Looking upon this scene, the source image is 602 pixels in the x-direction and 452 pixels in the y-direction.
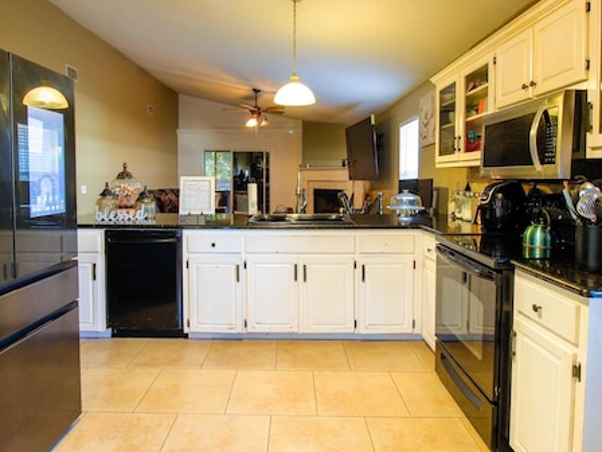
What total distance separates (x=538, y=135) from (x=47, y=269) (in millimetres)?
2333

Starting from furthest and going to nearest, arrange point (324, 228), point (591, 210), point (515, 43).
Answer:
point (324, 228)
point (515, 43)
point (591, 210)

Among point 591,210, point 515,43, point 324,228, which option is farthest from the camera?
point 324,228

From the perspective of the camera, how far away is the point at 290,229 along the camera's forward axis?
297cm

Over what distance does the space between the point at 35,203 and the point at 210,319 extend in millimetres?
1679

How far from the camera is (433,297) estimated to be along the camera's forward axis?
291 cm

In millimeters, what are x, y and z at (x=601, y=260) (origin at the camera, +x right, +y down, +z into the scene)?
(1101, 121, 1578)

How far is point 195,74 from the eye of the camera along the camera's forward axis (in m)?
5.87

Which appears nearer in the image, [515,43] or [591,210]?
[591,210]

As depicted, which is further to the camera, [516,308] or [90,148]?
[90,148]

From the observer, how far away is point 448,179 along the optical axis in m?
3.84

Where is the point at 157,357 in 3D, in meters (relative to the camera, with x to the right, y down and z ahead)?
(-0.99, 0.89, 2.84)

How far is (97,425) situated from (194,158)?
22.5ft

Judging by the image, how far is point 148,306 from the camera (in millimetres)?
3044

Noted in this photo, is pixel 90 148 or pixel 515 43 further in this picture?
pixel 90 148

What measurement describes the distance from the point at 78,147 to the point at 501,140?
13.1ft

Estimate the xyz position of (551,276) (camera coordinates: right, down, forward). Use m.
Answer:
(0.89, 0.17, 1.52)

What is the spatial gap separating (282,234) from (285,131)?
237 inches

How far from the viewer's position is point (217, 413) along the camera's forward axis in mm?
2191

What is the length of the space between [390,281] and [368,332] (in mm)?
412

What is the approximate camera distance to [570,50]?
1.86 meters

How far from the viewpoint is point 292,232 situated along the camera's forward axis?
9.76 feet

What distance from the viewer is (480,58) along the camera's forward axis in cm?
267
